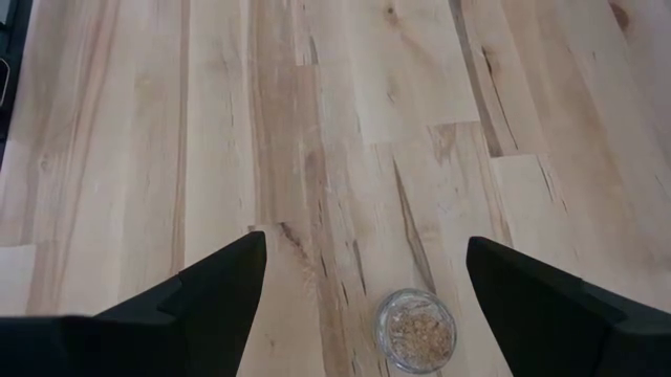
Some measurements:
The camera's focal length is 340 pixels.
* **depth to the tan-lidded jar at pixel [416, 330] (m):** 0.159
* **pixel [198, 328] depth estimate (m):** 0.064
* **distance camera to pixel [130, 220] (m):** 0.240
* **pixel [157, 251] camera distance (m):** 0.233
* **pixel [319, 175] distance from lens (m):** 0.246
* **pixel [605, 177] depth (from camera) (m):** 0.240
